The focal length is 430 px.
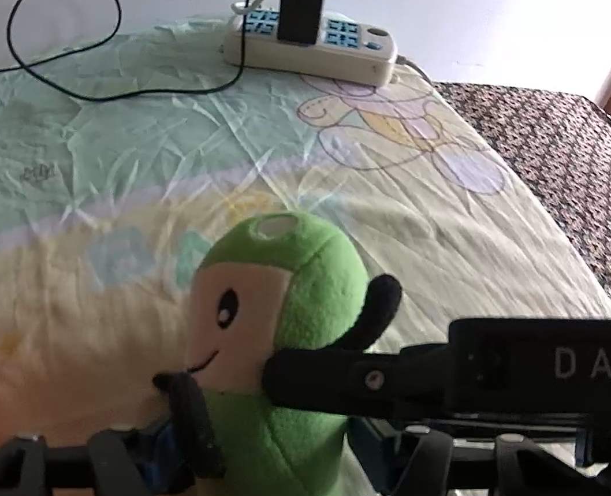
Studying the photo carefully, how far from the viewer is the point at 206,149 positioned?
0.984 ft

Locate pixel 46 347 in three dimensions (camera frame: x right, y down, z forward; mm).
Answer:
(-134, 48, 188)

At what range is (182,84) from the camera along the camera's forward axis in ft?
1.168

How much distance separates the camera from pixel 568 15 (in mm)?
670

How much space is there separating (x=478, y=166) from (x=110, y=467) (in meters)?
0.346

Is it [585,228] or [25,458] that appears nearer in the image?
[25,458]

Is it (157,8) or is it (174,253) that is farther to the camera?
(157,8)

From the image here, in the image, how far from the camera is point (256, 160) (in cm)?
29.9

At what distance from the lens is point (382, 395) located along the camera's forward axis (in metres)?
0.105

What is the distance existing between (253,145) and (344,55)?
0.141 metres

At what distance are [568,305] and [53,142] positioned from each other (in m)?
0.402

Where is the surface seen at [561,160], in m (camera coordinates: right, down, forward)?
(0.437, -0.162, 0.634)

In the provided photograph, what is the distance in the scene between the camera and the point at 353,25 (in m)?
0.416

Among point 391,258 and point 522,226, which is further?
point 522,226

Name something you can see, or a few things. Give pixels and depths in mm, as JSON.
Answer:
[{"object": "green plush toy", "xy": [291, 279], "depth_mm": 141}, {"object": "pale printed bedsheet", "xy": [31, 181], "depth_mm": 263}, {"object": "dark patterned cover", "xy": [580, 152], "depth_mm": 676}, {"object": "white power strip", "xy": [317, 50], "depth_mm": 366}]

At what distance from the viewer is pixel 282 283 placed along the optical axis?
0.140 meters

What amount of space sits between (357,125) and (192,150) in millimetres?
136

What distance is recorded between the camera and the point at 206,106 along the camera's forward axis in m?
0.336
